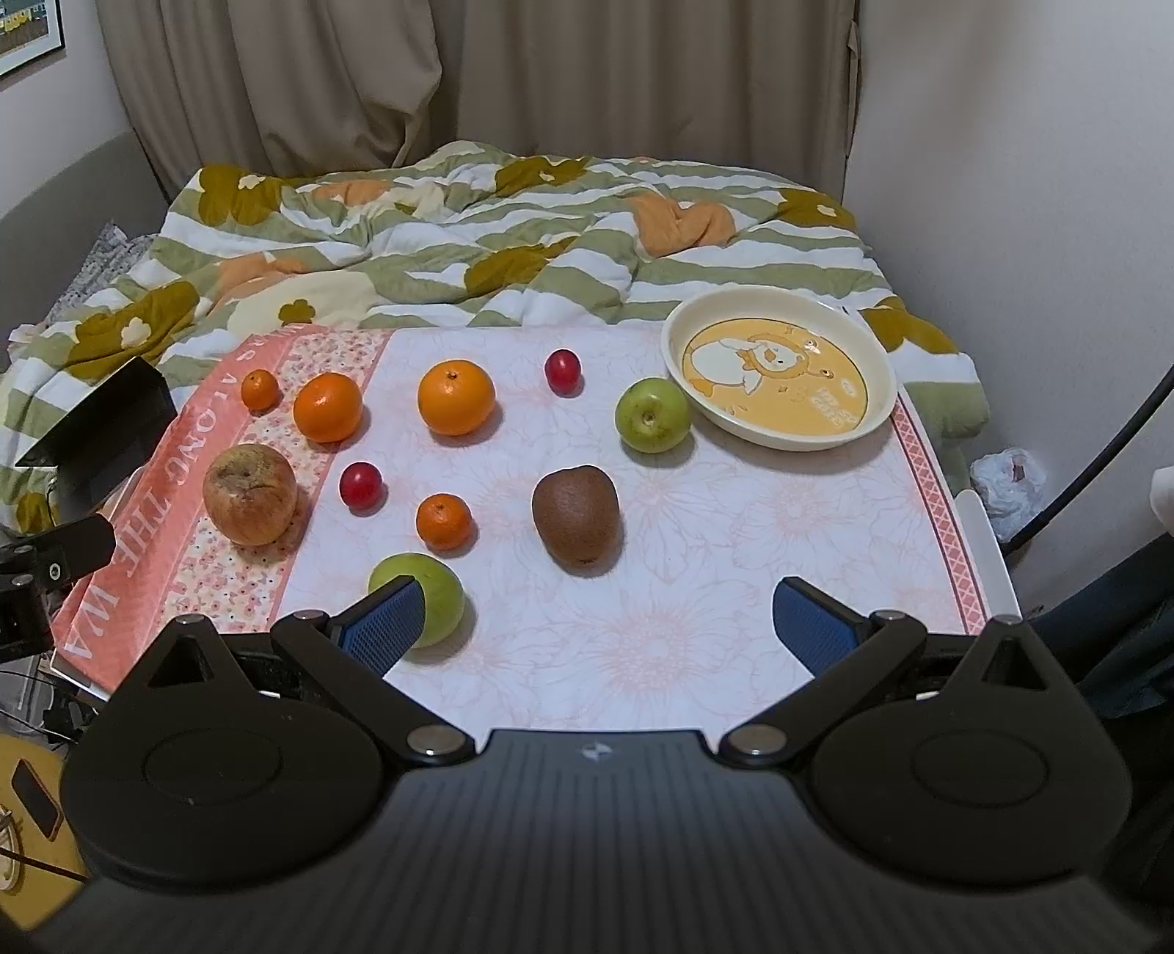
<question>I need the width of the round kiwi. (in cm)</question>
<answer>5 cm.</answer>
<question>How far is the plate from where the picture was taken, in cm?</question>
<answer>37 cm.</answer>
